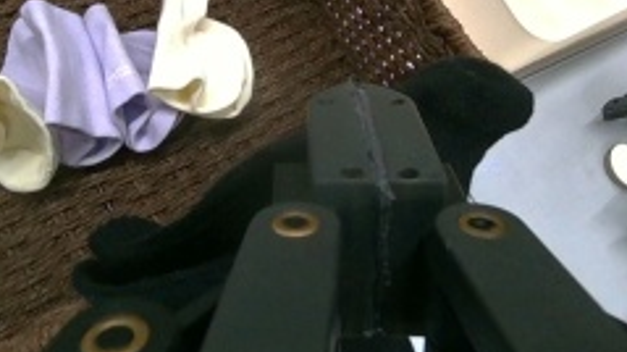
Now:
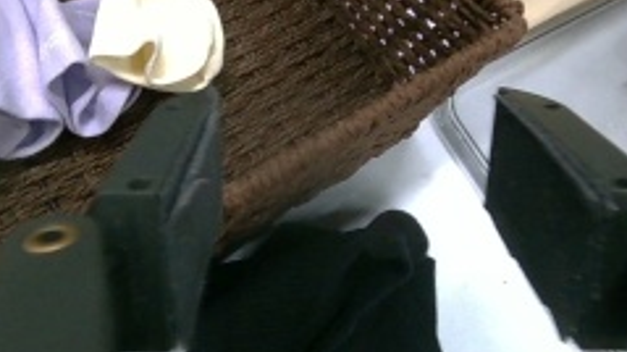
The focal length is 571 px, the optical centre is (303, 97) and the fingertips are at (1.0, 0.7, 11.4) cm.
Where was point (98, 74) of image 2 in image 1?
[152, 102]
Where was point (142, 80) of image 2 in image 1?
[188, 108]
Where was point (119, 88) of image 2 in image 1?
[167, 112]
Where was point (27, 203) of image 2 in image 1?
[88, 203]
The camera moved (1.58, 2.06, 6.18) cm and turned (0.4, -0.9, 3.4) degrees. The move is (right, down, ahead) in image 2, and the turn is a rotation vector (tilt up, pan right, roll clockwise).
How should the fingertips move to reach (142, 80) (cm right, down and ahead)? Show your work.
Same point in image 1: (188, 108)
Lens distortion: small
Corrected for the turn = (188, 108) rotated by (-0.4, 0.9, -3.4) degrees = (198, 118)
Disparity in x = 198 - 142 = 56 px
Pixels from centre = 198 - 303 = -105 px
Depth = (focal length * move right - pixels from centre * move ahead) / disparity = (571 * 1.58 - (-105) * 6.18) / 56 = (902.18 - (-648.9)) / 56 = 1551.08 / 56 = 27.7 cm
Right of the camera = (x - centre x) * depth / focal length = (142 - 303) * 27.7 / 571 = -7.8 cm
Down from the camera = (y - centre y) * depth / focal length = (80 - 97) * 27.7 / 571 = -0.8 cm
Offset = (right, down, depth) - fingertips = (-7.8, -0.8, 27.7) - (1.0, 0.7, 11.4) = (-8.8, -1.5, 16.3) cm
Between the fingers? no
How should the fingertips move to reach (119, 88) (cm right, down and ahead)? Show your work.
Same point in image 1: (167, 112)
Lens distortion: small
Corrected for the turn = (167, 112) rotated by (-0.4, 0.9, -3.4) degrees = (178, 124)
Disparity in x = 178 - 119 = 59 px
Pixels from centre = 178 - 303 = -125 px
Depth = (focal length * move right - pixels from centre * move ahead) / disparity = (571 * 1.58 - (-125) * 6.18) / 59 = (902.18 - (-772.5)) / 59 = 1674.68 / 59 = 28.4 cm
Right of the camera = (x - centre x) * depth / focal length = (119 - 303) * 28.4 / 571 = -9.2 cm
Down from the camera = (y - centre y) * depth / focal length = (88 - 97) * 28.4 / 571 = -0.4 cm
Offset = (right, down, depth) - fingertips = (-9.2, -0.4, 28.4) - (1.0, 0.7, 11.4) = (-10.2, -1.1, 17.0) cm
Between the fingers? no
